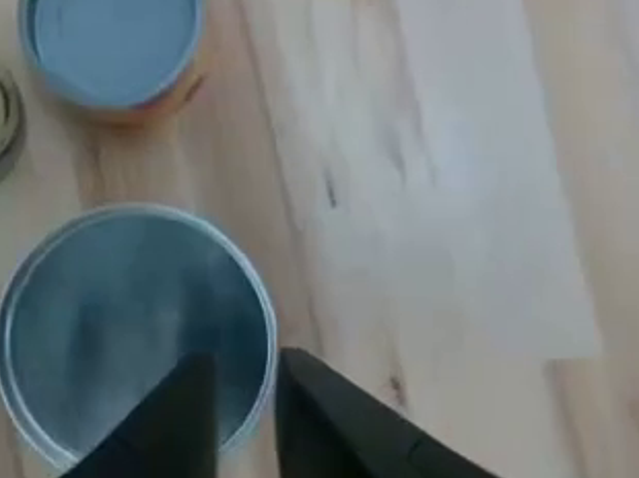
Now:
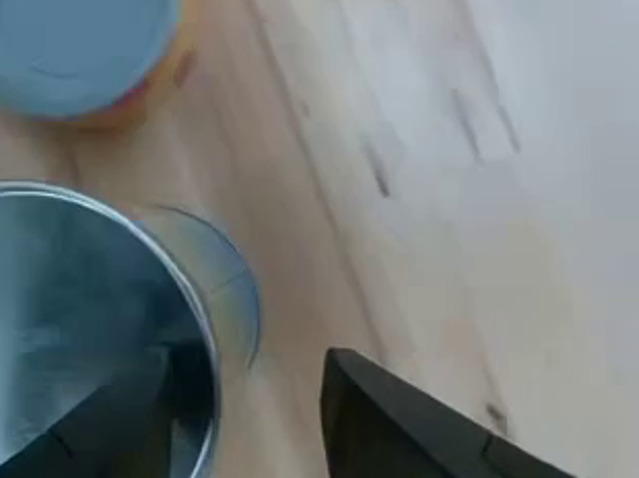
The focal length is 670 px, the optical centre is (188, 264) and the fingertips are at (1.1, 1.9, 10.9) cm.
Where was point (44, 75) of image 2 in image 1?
[87, 77]
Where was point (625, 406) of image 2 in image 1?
[492, 392]
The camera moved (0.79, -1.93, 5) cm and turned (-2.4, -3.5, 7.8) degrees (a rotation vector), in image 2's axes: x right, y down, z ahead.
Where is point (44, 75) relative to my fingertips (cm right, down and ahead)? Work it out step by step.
Same point in image 1: (87, 77)
Lens distortion: small
Without the rotation = (87, 77) rotated by (2.4, 3.5, -7.8) degrees = (101, 61)
Shift in x = 101 - 44 = 57 px
Pixels from centre = 101 - 188 = -87 px
Depth = (focal length * move right - pixels from centre * move ahead) / shift = (670 * 0.79 - (-87) * 5) / 57 = (529.3 - (-435)) / 57 = 964.3 / 57 = 16.9 cm
Right of the camera = (x - centre x) * depth / focal length = (44 - 188) * 16.9 / 670 = -3.6 cm
Down from the camera = (y - centre y) * depth / focal length = (75 - 264) * 16.9 / 670 = -4.8 cm
Offset = (right, down, depth) - fingertips = (-3.6, -4.8, 16.9) - (1.1, 1.9, 10.9) = (-4.7, -6.7, 6.0) cm
Between the fingers? no
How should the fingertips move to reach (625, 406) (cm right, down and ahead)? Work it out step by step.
Same point in image 1: (492, 392)
Lens distortion: small
Without the rotation = (492, 392) rotated by (2.4, 3.5, -7.8) degrees = (554, 321)
Shift in y = 321 - 406 = -85 px
Pixels from centre = 321 - 264 = 57 px
Depth = (focal length * move down - pixels from centre * move ahead) / shift = (670 * (-1.93) - 57 * 5) / (-85) = (-1293.1 - 285) / (-85) = -1578.1 / (-85) = 18.6 cm
Right of the camera: about 12.3 cm
Down from the camera: about 4.0 cm
Offset = (right, down, depth) - fingertips = (12.3, 4.0, 18.6) - (1.1, 1.9, 10.9) = (11.2, 2.1, 7.7) cm
Between the fingers? no
